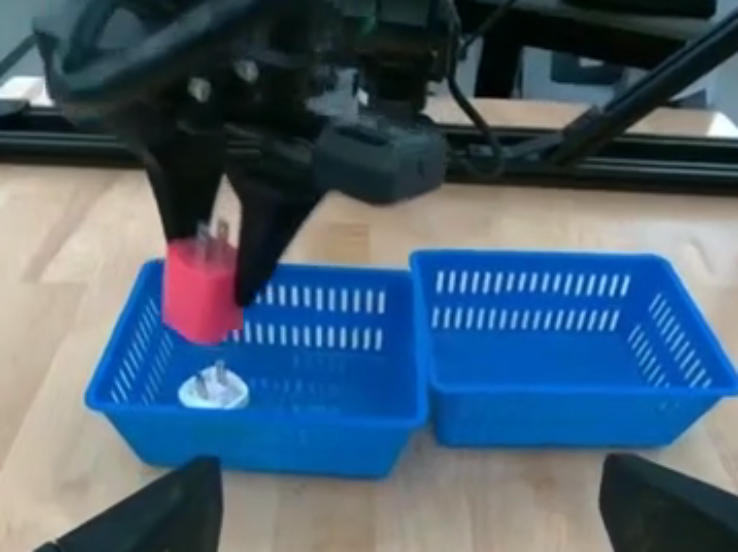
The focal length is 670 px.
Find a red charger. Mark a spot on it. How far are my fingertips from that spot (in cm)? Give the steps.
Where the fingertips would meet: pixel (409, 478), depth ≈ 11.0 cm
Red charger: pixel (203, 312), depth ≈ 30.4 cm
Ahead = object depth - fingertip depth = 30.4 - 11.0 = 19.4 cm
Right of the fingertips ≈ -7.6 cm
Down from the fingertips ≈ -4.1 cm
Total distance = √(ahead² + right² + down²) = √(19.4² + (-7.6)² + (-4.1)²) = 21.2 cm
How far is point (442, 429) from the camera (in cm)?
33.7
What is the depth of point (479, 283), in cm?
39.5
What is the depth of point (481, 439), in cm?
34.3
